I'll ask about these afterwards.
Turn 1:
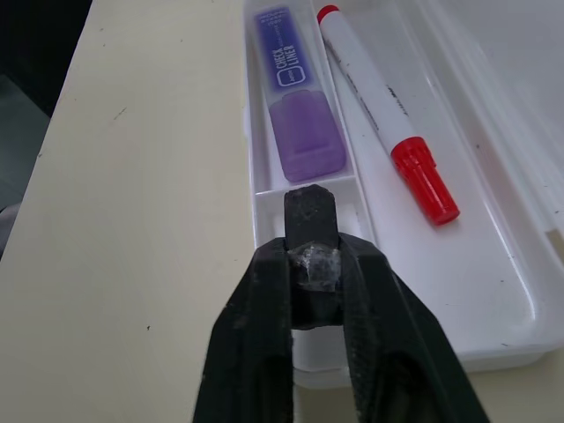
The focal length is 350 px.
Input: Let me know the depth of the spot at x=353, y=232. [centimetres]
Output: Around 12.9 cm.
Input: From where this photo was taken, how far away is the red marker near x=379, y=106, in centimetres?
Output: Around 14.5 cm.
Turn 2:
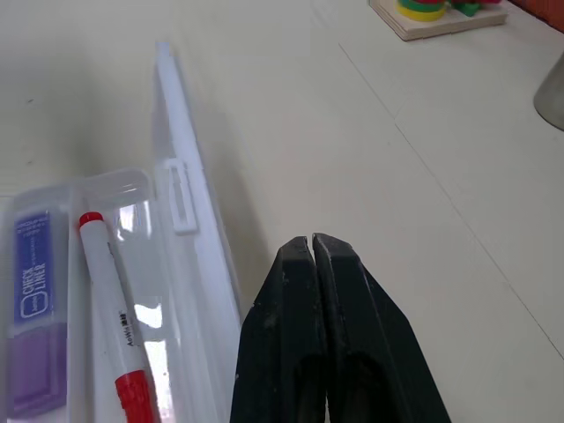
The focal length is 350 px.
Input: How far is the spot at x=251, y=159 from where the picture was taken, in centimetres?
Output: Around 24.7 cm.
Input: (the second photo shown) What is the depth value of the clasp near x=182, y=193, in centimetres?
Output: Around 13.5 cm.
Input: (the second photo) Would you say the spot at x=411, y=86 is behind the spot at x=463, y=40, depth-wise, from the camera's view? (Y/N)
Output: N.
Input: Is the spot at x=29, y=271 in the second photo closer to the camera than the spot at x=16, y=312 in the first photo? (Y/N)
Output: N.
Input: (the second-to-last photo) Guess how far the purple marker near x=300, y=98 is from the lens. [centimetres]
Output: Around 15.0 cm.
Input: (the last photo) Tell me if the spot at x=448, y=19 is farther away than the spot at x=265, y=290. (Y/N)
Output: Y.
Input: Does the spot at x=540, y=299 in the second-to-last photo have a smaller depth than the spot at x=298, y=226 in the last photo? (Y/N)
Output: Y.
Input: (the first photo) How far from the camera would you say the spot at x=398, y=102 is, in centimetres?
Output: Around 14.4 cm.
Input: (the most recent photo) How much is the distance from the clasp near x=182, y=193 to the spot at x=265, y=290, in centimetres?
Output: Around 7.5 cm.
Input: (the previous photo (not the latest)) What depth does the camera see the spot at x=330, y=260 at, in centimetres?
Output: Around 8.6 cm.
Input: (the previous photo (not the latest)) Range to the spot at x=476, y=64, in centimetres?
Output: Around 15.3 cm.
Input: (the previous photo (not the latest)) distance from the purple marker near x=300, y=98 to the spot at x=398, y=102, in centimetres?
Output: Around 4.1 cm.
